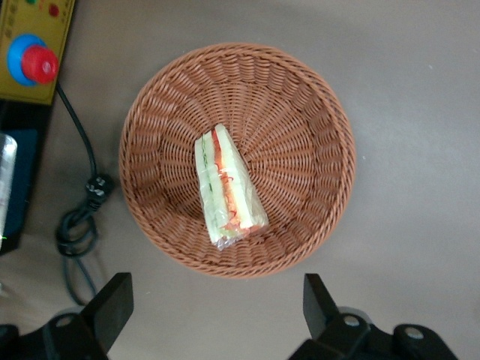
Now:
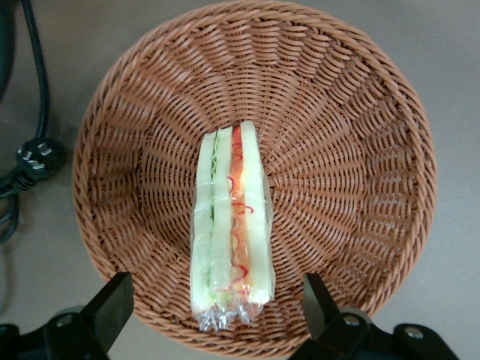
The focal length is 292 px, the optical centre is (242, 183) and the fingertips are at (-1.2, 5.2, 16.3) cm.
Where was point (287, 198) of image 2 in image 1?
[261, 165]
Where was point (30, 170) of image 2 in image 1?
[96, 196]
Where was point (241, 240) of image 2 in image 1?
[229, 197]
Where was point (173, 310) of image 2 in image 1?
[210, 258]
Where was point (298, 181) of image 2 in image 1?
[265, 152]
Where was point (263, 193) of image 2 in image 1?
[238, 166]
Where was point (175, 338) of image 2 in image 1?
[215, 274]
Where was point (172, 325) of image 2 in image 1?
[211, 266]
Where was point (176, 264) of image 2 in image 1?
[204, 231]
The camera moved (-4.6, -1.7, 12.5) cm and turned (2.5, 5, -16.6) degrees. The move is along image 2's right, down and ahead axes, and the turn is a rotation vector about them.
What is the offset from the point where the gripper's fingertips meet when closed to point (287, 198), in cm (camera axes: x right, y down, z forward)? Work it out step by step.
Match in image 1: (261, 165)
Lens distortion: small
Without the rotation = (261, 165) rotated by (-2.5, -5, 16.6) degrees = (238, 180)
Shift in x = 238 - 287 = -49 px
Pixels from centre = 238 - 242 = -4 px
Depth = (focal length × move right - pixels from centre × move ahead) / shift = (292 × (-4.6) - (-4) × 12.5) / (-49) = (-1343.2 - (-50)) / (-49) = -1293.2 / (-49) = 26.4 cm
Right of the camera = (x - centre x) × depth / focal length = (287 - 242) × 26.4 / 292 = 4.1 cm
Down from the camera = (y - centre y) × depth / focal length = (198 - 183) × 26.4 / 292 = 1.4 cm
From the fingertips = (right, down, depth) - fingertips = (4.1, 1.4, 26.4) - (-1.2, 5.2, 16.3) = (5.3, -3.8, 10.1) cm
If I closed now, would that point be between the fingertips? no
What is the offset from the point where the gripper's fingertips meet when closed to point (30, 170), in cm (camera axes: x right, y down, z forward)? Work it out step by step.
Match in image 1: (96, 196)
Lens distortion: small
Without the rotation = (96, 196) rotated by (-2.5, -5, 16.6) degrees = (64, 161)
Shift in x = 64 - 30 = 34 px
Pixels from centre = 64 - 242 = -178 px
Depth = (focal length × move right - pixels from centre × move ahead) / shift = (292 × (-4.6) - (-178) × 12.5) / 34 = (-1343.2 - (-2225)) / 34 = 881.8 / 34 = 25.9 cm
Right of the camera ≈ -19.0 cm
Down from the camera ≈ -1.2 cm
From the fingertips = (right, down, depth) - fingertips = (-19.0, -1.2, 25.9) - (-1.2, 5.2, 16.3) = (-17.8, -6.4, 9.6) cm
If I closed now, would that point be between the fingertips? no
